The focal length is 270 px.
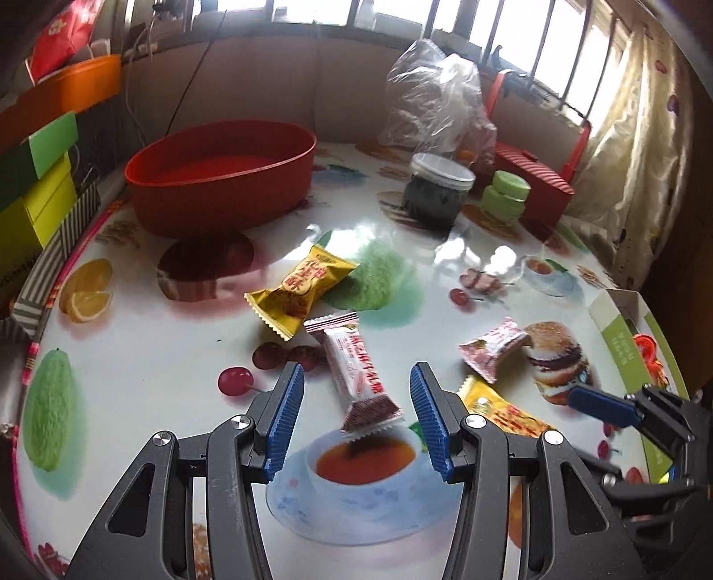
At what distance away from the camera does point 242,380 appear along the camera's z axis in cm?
14.1

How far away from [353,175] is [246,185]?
183 mm

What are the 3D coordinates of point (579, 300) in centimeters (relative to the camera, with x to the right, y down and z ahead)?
(27.8, 0.1, 25.2)

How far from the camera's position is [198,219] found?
7.59 inches

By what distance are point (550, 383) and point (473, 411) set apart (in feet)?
0.30

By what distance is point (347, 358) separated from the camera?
0.14 meters

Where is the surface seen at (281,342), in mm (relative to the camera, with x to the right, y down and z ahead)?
(-44, 26, 162)

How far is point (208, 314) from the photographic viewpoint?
16.4 centimetres

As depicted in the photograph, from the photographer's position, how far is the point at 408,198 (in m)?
0.28

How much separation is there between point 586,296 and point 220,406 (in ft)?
1.33

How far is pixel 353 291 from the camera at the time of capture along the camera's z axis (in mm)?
199

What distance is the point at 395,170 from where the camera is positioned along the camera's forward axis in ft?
1.22

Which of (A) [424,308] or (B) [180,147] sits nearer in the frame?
(A) [424,308]

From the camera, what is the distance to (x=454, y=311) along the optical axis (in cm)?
20.3

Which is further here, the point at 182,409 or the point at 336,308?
the point at 336,308

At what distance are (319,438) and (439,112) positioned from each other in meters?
0.37

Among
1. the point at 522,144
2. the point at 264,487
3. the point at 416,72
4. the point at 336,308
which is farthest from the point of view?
the point at 522,144

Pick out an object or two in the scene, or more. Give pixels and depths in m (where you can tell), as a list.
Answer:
- table (147,357): 0.134 m
- white-and-maroon wrapped snack (357,375): 0.137 m
- red bowl (223,174)
